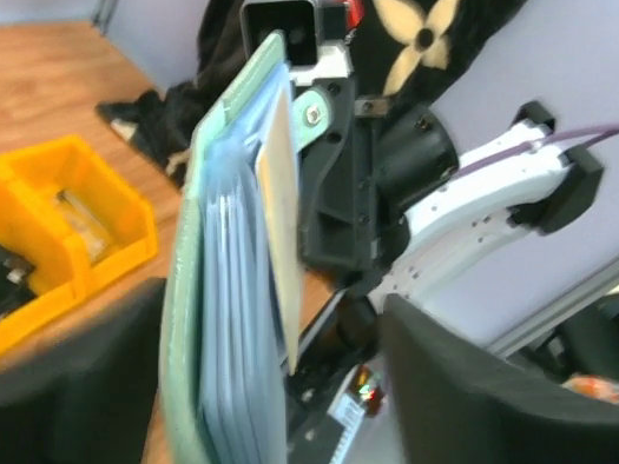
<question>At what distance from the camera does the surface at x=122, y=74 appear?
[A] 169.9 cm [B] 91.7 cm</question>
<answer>[B] 91.7 cm</answer>
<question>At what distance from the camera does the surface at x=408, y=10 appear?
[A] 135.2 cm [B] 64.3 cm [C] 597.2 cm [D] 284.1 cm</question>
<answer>[B] 64.3 cm</answer>
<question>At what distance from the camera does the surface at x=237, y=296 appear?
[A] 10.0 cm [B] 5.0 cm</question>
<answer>[A] 10.0 cm</answer>
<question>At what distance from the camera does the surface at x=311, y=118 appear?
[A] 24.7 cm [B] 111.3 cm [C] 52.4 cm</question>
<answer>[A] 24.7 cm</answer>
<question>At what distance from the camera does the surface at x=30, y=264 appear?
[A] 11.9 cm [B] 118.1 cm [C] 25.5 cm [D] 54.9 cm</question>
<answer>[D] 54.9 cm</answer>
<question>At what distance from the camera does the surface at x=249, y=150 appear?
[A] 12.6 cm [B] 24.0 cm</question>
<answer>[A] 12.6 cm</answer>
